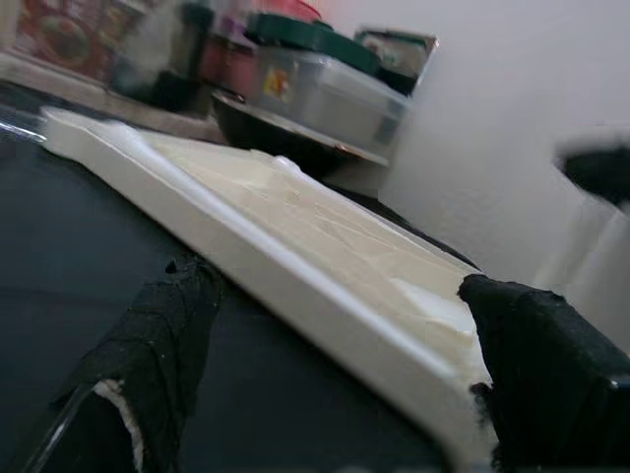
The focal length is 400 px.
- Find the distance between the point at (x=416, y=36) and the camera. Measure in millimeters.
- 853 mm.
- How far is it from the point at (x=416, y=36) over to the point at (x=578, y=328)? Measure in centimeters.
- 91.7 cm.
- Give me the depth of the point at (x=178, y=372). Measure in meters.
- 0.073 m.
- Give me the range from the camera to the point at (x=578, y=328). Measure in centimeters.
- 6.9 cm.
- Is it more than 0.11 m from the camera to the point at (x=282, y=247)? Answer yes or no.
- Yes.
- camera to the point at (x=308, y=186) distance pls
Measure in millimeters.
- 519 mm.
